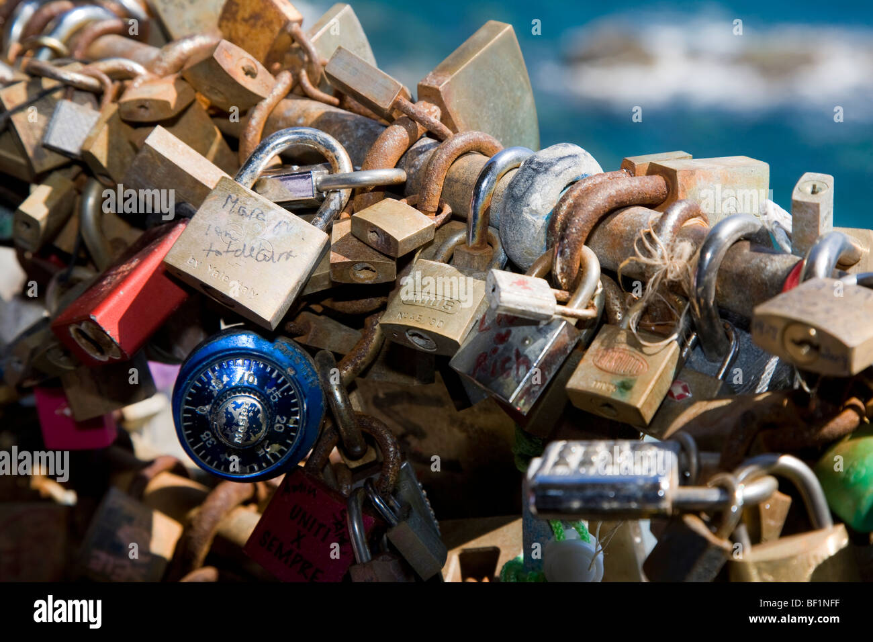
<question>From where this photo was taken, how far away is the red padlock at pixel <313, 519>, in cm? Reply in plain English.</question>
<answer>44.2 centimetres.</answer>
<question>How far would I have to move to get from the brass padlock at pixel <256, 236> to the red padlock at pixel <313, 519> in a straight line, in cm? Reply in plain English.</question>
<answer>Roughly 10.7 centimetres in a straight line.</answer>
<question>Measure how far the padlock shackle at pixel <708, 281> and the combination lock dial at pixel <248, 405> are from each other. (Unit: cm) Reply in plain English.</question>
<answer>Approximately 16.2 centimetres.</answer>
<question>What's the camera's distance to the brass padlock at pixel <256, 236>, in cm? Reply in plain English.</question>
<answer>It's 40.8 centimetres away.</answer>
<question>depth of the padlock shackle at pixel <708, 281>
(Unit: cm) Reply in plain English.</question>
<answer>About 35.4 centimetres.</answer>
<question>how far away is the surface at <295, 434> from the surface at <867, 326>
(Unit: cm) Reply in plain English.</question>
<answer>roughly 19.8 centimetres</answer>
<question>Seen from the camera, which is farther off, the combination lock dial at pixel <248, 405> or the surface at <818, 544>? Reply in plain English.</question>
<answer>The combination lock dial at pixel <248, 405>, by depth.</answer>
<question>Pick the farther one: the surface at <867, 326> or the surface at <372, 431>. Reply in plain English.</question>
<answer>That would be the surface at <372, 431>.</answer>
